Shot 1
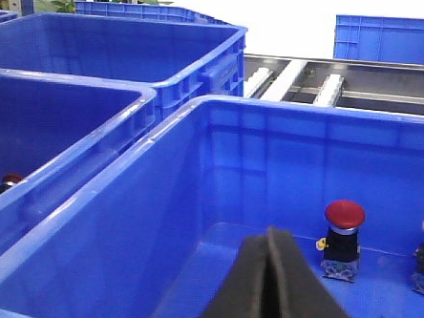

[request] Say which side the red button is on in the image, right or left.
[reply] Right.
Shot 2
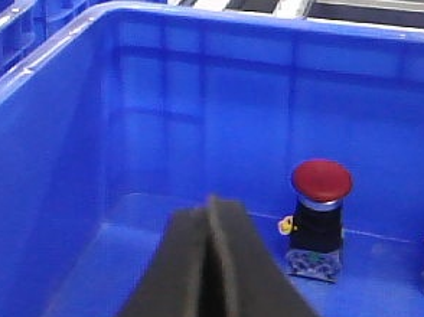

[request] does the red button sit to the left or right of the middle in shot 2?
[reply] Right.
